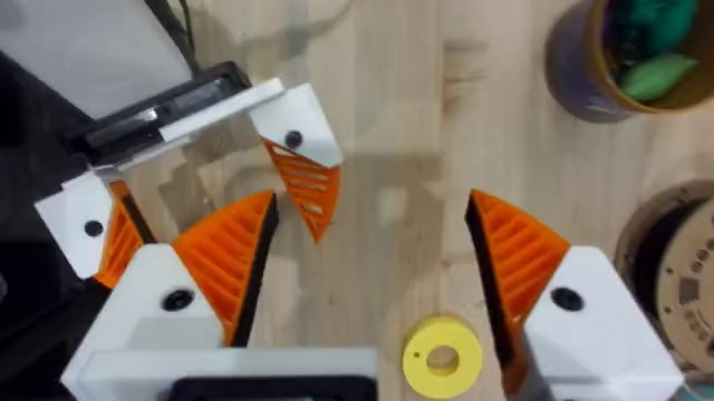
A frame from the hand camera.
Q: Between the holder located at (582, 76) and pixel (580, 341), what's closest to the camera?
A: Pixel (580, 341)
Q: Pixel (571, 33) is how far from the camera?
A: Approximately 37.5 cm
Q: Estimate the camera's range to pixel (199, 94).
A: Approximately 22.3 cm
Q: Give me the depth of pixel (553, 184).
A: Approximately 45.1 cm
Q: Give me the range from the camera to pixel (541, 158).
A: Approximately 44.7 cm
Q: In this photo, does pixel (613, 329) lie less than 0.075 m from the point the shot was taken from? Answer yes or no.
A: No
